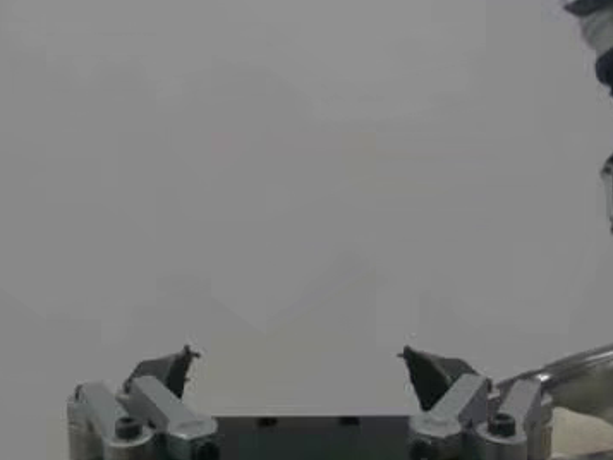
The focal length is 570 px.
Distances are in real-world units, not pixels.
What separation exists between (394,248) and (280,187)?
0.515 feet

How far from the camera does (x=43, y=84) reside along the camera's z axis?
23.94 inches

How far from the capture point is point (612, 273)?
0.789 m

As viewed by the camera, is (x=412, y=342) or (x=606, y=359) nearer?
(x=606, y=359)

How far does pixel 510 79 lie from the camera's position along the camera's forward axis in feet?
2.629

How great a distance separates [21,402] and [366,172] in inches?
18.17

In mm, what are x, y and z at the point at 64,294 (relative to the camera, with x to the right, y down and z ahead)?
(-253, 67, 572)

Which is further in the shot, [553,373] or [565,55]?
[565,55]

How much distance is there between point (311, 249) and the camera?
664 millimetres

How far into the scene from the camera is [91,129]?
24.16 inches

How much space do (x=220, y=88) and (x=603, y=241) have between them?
1.815ft

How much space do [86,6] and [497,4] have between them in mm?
556

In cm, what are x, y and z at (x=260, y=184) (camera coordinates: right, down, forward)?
(-5.5, -5.3, 66.0)

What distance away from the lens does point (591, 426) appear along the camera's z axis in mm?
429

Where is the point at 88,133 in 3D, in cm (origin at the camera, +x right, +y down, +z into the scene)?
(-24.2, -10.7, 61.2)

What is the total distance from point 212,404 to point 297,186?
26.5cm

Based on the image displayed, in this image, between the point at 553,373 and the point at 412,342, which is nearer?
the point at 553,373

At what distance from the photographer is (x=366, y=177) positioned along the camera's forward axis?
0.705 m

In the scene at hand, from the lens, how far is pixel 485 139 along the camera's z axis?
0.770 metres

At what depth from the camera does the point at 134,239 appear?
0.605 meters

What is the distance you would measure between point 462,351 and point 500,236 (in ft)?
0.526
